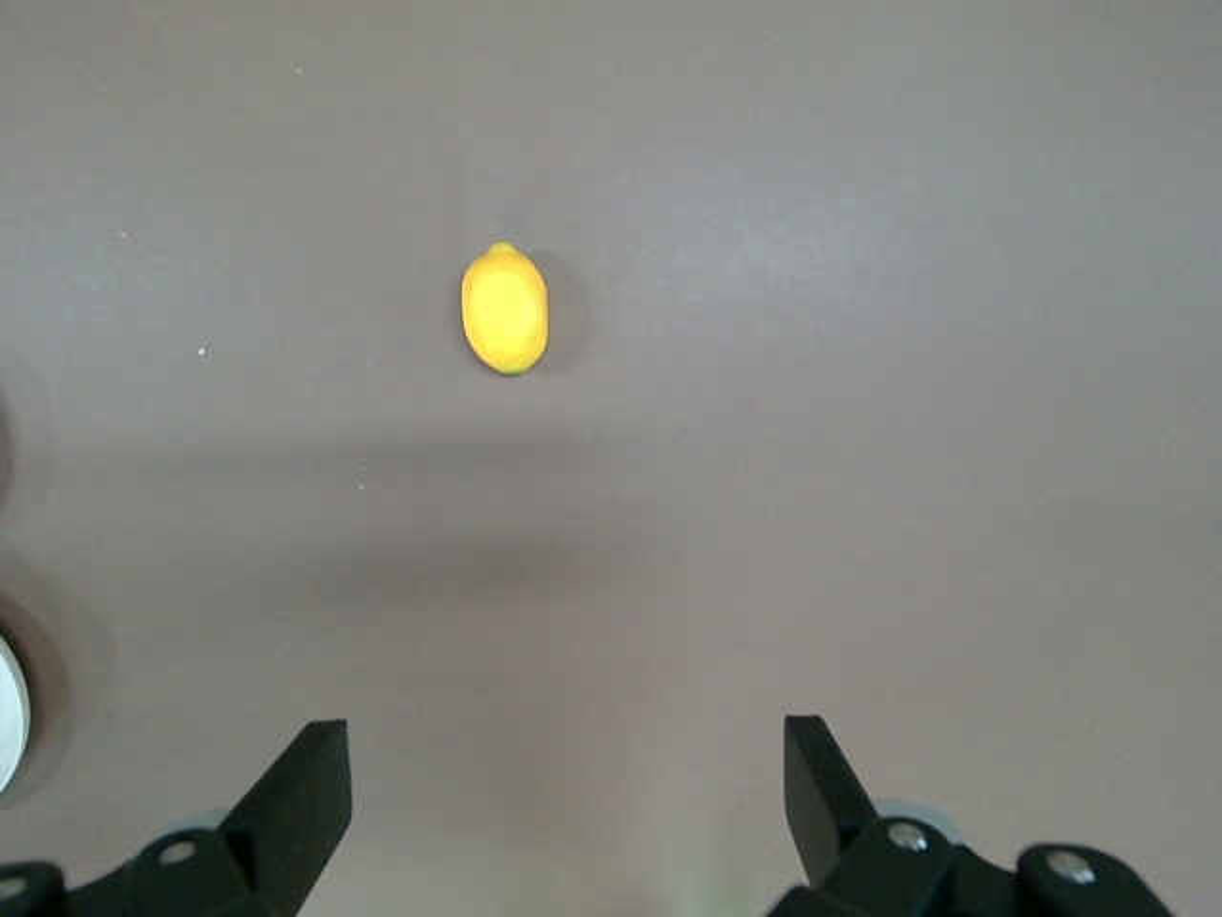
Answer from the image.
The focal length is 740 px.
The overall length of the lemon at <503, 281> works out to 89 millimeters.
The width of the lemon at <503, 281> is 58 millimeters.
